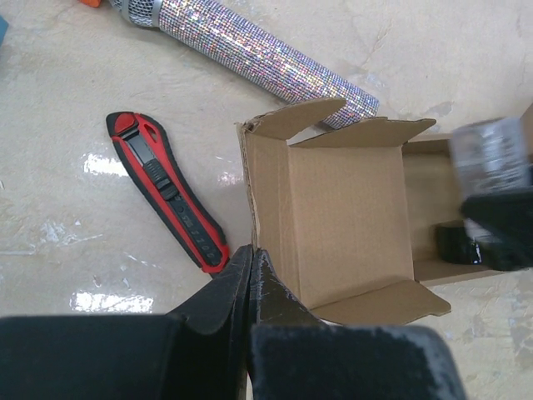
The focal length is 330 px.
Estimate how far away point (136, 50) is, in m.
0.266
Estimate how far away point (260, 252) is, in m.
0.133
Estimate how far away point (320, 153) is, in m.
0.194
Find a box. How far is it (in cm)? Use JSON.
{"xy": [348, 200], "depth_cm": 20.1}
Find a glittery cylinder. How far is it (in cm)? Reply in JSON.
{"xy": [206, 25], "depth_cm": 24.1}
